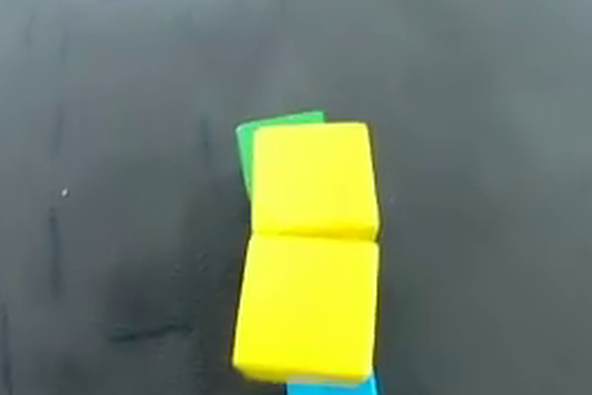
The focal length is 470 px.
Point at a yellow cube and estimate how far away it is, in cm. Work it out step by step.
Position in the image: (310, 290)
Edge pixels: (302, 379), (310, 238)
Apparent size = √((310 - 302)² + (379 - 238)²) = 141 px
Actual size ≈ 3.3 cm
Distance = focal length × actual size / apparent size = 470 × 3.3 / 141 = 11.0 cm
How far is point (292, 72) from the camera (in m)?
0.244
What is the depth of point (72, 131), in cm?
23.3
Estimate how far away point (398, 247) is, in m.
0.206
